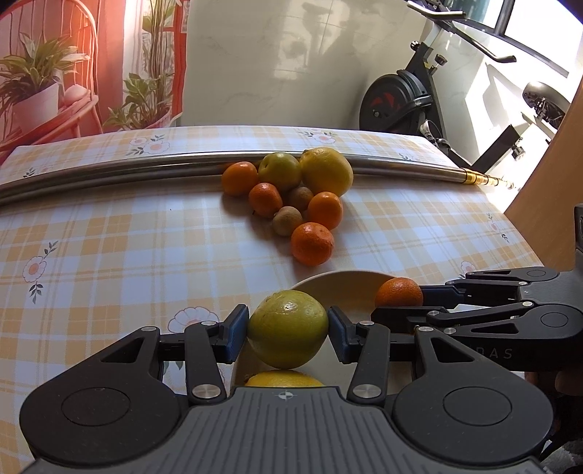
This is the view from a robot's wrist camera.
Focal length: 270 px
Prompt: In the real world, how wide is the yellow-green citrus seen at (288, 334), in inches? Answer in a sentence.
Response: The width of the yellow-green citrus seen at (288, 334) is 1.5 inches.

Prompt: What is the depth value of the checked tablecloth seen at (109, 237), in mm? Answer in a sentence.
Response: The checked tablecloth seen at (109, 237) sits 219 millimetres from the camera.

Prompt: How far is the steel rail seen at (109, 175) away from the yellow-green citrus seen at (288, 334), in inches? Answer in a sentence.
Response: Between the steel rail seen at (109, 175) and the yellow-green citrus seen at (288, 334), the distance is 10.4 inches.

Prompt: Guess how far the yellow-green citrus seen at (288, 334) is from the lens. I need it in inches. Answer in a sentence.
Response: The yellow-green citrus seen at (288, 334) lies at roughly 4.9 inches from the camera.

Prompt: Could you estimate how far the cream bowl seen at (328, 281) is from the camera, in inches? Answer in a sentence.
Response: The estimated depth of the cream bowl seen at (328, 281) from the camera is 8.1 inches.

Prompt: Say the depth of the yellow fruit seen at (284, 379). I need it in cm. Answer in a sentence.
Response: From the viewpoint of this photo, the yellow fruit seen at (284, 379) is 11.8 centimetres away.

